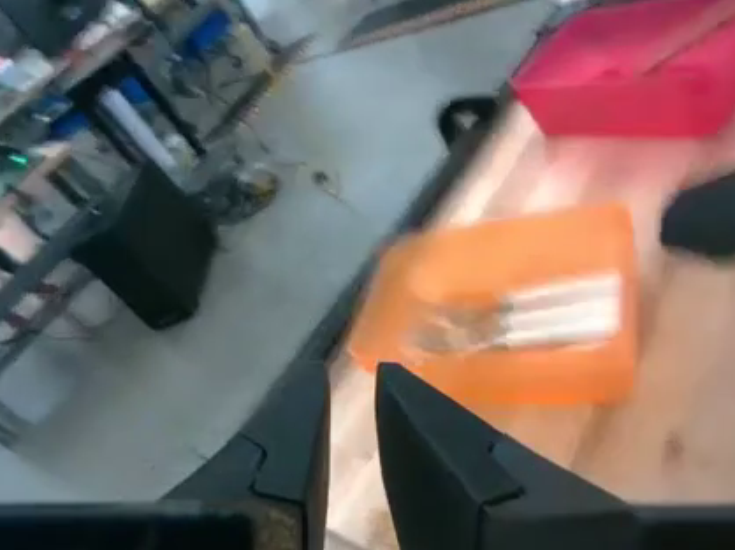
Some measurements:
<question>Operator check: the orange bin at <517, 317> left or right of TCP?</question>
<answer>right</answer>
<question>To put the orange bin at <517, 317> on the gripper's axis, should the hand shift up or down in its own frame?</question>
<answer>down</answer>
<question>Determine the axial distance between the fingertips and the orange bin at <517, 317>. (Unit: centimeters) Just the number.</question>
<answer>30.1</answer>
